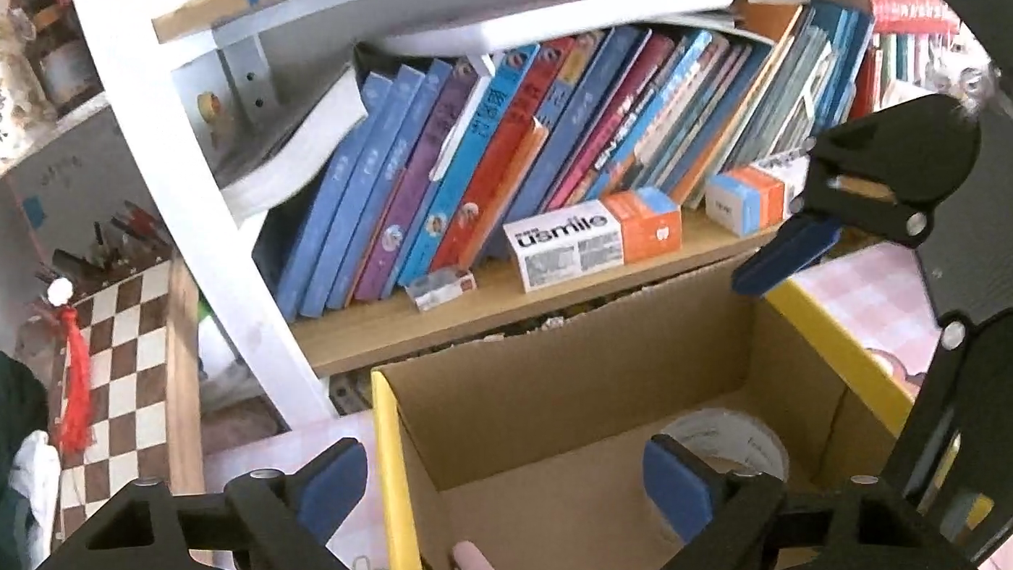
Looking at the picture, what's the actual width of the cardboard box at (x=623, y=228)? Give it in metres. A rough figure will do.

0.06 m.

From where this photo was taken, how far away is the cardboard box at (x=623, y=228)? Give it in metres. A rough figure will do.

0.43 m.

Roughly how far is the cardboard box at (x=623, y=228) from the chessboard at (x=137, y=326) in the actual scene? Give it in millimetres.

403 mm.

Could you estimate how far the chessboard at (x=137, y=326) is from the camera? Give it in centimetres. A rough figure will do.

36 cm.

